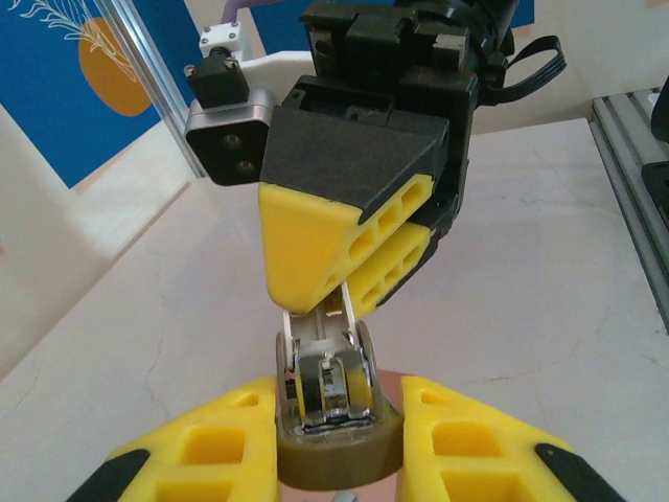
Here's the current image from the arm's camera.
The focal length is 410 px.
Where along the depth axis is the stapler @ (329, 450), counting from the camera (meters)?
I'd say 0.066 metres.
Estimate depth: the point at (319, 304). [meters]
Depth: 0.134 metres.
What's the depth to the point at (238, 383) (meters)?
It's about 0.392 metres away.
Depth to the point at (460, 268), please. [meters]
Looks like 0.420 metres.
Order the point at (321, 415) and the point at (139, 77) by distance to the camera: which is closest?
the point at (321, 415)
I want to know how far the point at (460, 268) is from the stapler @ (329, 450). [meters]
Just about 0.377 metres.
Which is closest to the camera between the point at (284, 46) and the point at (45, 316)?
Looks like the point at (45, 316).
